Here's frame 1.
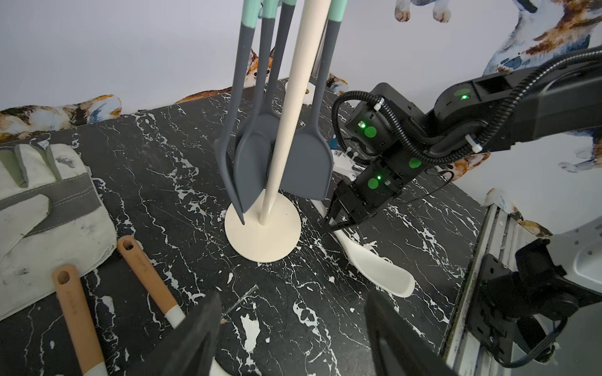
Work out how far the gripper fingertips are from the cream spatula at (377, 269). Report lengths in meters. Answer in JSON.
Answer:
{"value_m": 0.305}
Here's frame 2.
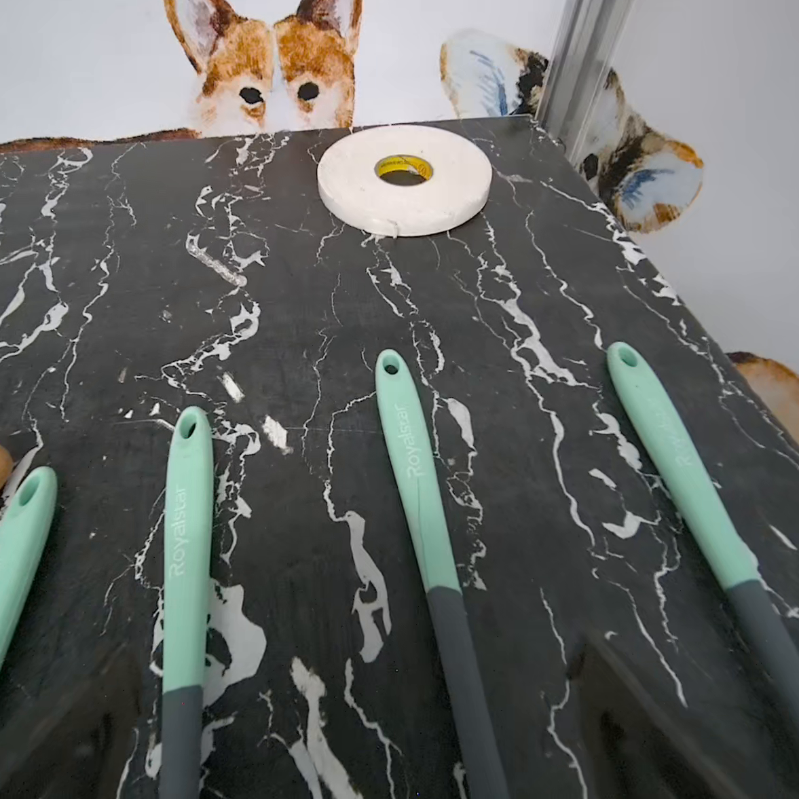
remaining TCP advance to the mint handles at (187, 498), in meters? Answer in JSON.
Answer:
{"value_m": 0.078}
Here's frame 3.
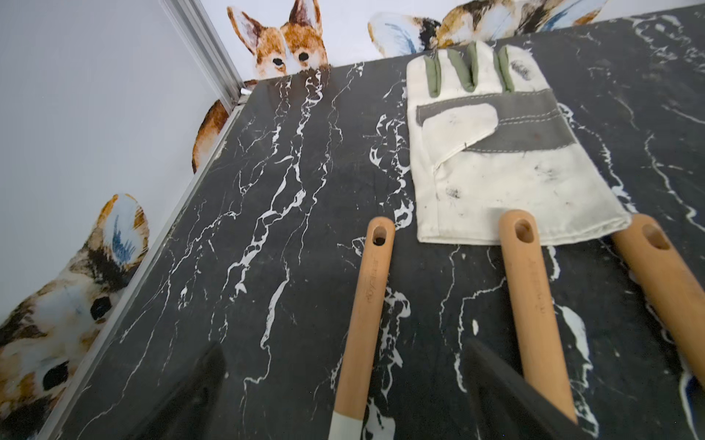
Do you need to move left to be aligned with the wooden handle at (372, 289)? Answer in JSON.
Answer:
{"value": false}
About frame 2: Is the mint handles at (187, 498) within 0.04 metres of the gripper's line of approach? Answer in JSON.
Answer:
{"value": false}
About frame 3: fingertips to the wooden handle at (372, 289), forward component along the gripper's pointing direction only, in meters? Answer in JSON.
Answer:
{"value_m": 0.062}
